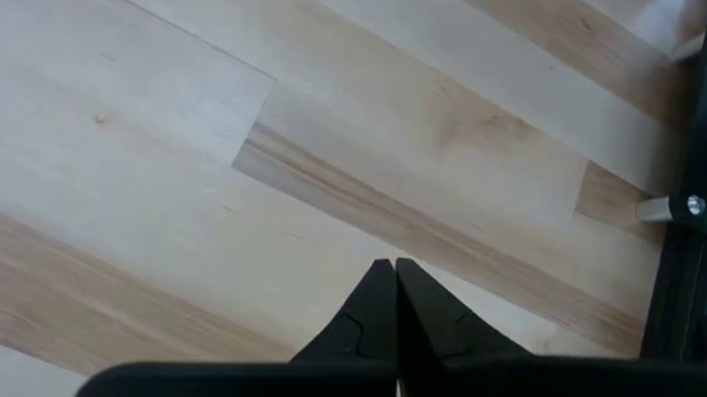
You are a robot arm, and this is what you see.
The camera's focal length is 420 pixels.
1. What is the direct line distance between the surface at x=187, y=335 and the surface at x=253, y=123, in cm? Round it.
9
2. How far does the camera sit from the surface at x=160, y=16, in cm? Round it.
17
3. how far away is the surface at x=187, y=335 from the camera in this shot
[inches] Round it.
6
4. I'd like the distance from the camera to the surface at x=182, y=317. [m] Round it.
0.15
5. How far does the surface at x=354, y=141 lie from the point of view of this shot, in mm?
186
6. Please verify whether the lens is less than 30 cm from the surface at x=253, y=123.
Yes.
